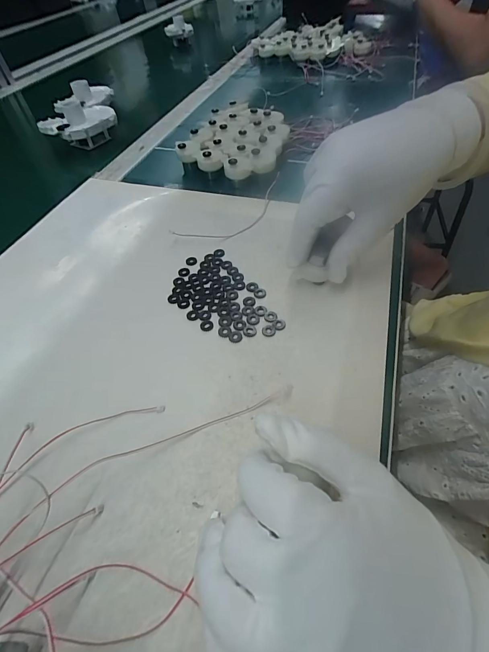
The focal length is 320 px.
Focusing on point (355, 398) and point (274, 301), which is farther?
point (274, 301)

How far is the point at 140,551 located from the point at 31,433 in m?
0.109

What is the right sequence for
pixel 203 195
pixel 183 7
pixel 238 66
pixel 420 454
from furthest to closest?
pixel 183 7, pixel 238 66, pixel 203 195, pixel 420 454

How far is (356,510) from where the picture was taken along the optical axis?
5.28 inches

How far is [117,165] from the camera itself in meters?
0.436

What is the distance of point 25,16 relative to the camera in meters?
1.018

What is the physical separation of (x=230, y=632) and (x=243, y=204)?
1.167 feet

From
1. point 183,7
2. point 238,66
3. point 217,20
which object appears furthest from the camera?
point 217,20

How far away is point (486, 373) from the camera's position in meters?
0.233

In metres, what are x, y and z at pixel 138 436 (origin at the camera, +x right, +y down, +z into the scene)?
(-0.069, 0.072, 0.207)

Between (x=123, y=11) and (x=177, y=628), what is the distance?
1.973m

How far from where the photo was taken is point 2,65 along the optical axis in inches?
26.06

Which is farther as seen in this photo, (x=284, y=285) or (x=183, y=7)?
(x=183, y=7)

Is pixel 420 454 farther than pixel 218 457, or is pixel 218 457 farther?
pixel 420 454

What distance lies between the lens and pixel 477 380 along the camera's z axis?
9.37 inches

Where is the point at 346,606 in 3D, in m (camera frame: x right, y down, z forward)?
(0.036, 0.100, 0.113)

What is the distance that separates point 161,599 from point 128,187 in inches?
16.26

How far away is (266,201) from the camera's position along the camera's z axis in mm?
363

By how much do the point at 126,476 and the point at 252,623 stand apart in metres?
0.106

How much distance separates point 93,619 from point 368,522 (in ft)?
0.462

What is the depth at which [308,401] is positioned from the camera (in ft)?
0.706

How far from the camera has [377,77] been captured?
0.568 meters

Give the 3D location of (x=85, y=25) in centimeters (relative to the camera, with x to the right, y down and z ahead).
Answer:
(-62.2, -117.7, 124.5)
